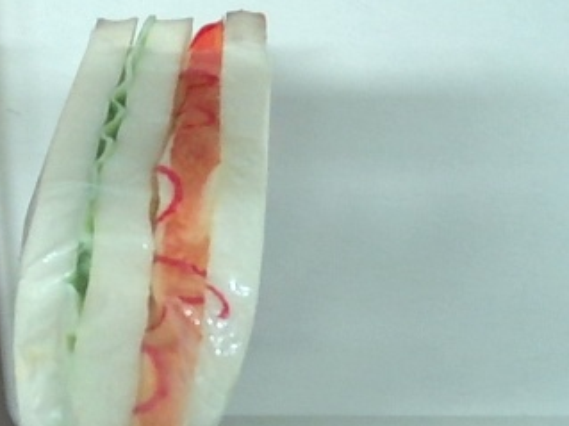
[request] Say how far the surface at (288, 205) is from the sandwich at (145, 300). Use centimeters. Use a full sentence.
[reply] As the crow flies, the surface at (288, 205) to the sandwich at (145, 300) is 16.7 cm.
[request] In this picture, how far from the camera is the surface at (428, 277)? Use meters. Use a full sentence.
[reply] The surface at (428, 277) appears at a camera distance of 0.316 m.
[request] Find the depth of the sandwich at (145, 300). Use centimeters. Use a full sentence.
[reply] The camera is separated from the sandwich at (145, 300) by 13.2 cm.
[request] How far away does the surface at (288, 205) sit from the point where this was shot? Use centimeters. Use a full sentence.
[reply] From the lens, the surface at (288, 205) is about 29.5 cm away.
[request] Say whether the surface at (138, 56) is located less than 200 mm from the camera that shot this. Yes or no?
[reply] yes
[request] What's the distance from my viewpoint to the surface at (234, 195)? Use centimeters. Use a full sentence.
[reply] The range from the camera to the surface at (234, 195) is 14.9 cm.
